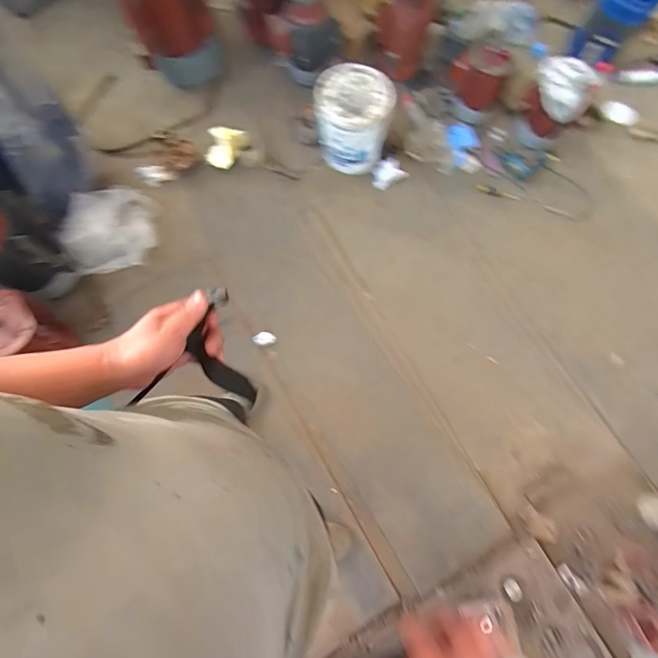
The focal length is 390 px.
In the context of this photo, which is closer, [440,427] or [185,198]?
[440,427]

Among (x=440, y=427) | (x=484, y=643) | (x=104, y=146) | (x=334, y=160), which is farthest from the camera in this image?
(x=104, y=146)

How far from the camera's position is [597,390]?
1524 millimetres

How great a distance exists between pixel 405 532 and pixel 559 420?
2.435ft

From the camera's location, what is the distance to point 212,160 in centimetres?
182.5

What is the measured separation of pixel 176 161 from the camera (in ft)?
5.94

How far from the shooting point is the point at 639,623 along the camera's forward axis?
123.4 cm

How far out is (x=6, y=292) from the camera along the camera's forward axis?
1327mm

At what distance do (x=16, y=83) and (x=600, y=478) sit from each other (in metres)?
2.51

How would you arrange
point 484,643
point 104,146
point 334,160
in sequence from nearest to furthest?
point 484,643 < point 334,160 < point 104,146

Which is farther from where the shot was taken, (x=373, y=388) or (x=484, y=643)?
(x=373, y=388)

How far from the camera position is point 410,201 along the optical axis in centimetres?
173.4

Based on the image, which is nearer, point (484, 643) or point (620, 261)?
point (484, 643)

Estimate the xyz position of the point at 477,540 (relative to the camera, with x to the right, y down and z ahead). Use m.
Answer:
(0.510, 0.726, 1.339)

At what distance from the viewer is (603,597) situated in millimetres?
1300

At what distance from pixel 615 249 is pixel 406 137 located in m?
1.02

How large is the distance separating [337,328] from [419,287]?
0.39 metres

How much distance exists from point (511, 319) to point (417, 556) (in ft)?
3.16

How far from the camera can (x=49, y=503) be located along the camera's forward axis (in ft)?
0.66

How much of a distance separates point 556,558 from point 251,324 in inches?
54.28

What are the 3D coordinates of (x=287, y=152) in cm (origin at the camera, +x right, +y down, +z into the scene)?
(-19.5, -82.2, 181.3)

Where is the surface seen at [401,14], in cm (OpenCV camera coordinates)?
(31.1, -135.8, 167.9)

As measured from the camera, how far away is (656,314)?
1.57 m
